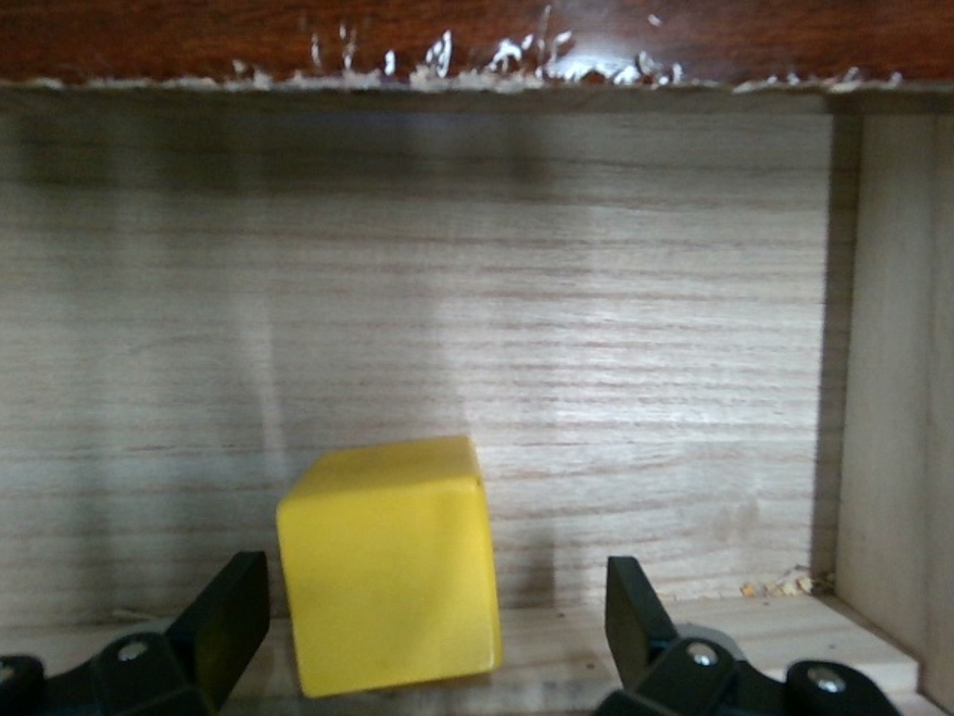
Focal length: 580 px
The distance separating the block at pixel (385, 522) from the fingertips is 4 cm.
